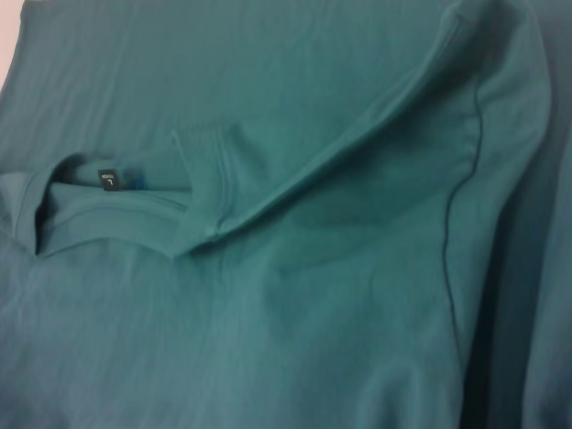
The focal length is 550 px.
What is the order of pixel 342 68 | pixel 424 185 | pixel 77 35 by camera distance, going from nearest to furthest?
1. pixel 424 185
2. pixel 342 68
3. pixel 77 35

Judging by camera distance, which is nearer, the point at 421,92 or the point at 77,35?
the point at 421,92

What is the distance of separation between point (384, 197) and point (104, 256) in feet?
0.66

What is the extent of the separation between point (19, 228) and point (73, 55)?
0.574ft

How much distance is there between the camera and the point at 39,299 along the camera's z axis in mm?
392

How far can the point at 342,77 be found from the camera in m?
0.32

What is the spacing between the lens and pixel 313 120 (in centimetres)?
31.9

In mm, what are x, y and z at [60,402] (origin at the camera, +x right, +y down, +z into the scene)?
(-136, 114, 341)

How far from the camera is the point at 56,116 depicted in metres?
0.49

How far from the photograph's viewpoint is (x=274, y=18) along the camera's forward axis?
14.86 inches

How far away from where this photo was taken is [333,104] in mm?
317

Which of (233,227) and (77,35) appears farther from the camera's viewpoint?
(77,35)

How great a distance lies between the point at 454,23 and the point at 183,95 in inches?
7.78

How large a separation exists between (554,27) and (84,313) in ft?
1.02

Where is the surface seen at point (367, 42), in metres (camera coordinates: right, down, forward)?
(0.047, -0.099, 0.323)

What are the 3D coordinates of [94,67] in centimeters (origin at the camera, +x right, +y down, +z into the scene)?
(-16.5, -12.8, 48.9)

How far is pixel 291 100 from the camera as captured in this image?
0.34 meters

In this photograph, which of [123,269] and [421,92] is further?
[123,269]

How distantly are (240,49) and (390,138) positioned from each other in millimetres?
153

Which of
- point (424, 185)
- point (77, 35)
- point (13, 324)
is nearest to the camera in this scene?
point (424, 185)

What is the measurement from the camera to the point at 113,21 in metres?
0.50

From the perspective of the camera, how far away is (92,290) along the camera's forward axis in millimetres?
366
